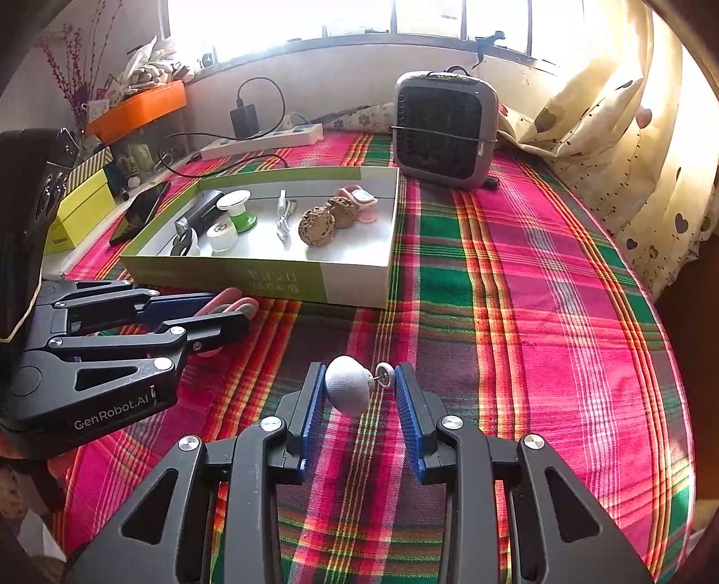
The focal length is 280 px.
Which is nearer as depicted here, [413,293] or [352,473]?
[352,473]

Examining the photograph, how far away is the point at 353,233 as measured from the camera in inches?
8.99

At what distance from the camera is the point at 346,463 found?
115 millimetres

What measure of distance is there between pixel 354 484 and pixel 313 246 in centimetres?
17.4

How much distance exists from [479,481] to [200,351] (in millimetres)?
128

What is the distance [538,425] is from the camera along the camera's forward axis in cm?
11.5

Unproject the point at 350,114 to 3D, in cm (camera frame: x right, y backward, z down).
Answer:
(-1.4, -46.1, -37.3)

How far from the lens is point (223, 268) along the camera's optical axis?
169 millimetres

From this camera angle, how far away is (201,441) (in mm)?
65

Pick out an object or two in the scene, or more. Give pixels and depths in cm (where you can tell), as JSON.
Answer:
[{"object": "yellow box", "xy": [81, 210]}, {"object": "small metal pin", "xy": [348, 388], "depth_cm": 10.4}]

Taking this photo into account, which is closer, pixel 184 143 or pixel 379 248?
pixel 379 248

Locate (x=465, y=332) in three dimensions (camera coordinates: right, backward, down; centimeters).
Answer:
(6.6, -16.0, 1.9)

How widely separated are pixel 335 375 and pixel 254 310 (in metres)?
0.09

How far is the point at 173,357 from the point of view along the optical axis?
0.313ft

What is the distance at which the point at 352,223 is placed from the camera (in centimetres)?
23.8

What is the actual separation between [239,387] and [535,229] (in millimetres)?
292

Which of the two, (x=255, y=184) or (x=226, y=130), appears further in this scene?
(x=226, y=130)

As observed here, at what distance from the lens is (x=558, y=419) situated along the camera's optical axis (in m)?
0.12
